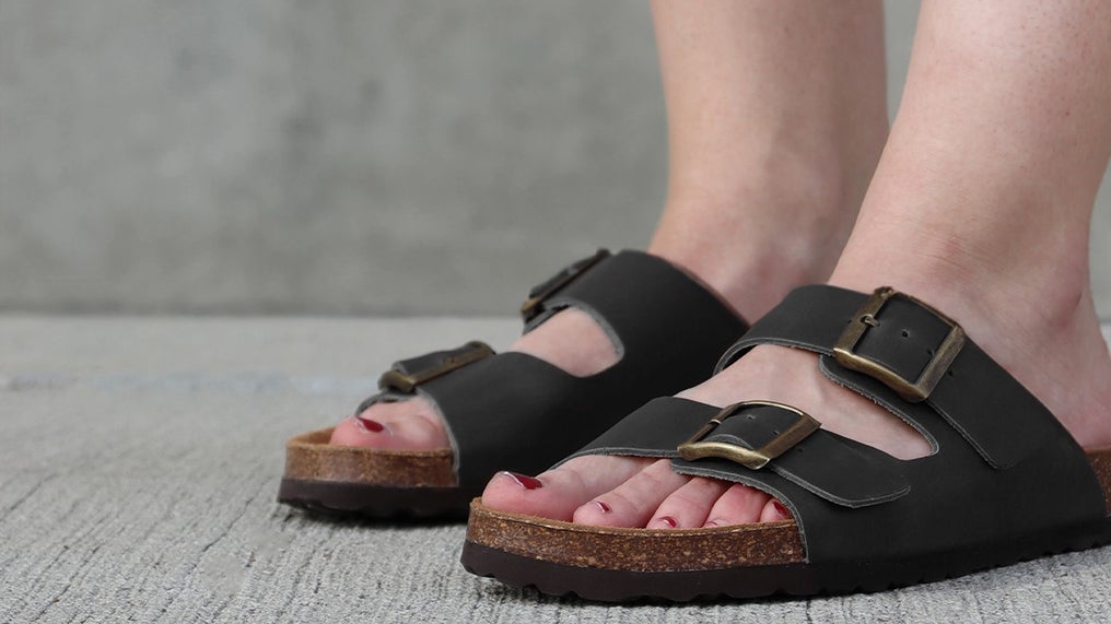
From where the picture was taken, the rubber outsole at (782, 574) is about eighty-nine centimetres away.
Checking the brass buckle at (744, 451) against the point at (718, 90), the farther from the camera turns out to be the point at (718, 90).
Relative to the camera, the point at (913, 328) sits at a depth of ninety-four centimetres.
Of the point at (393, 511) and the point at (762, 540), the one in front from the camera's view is the point at (762, 540).
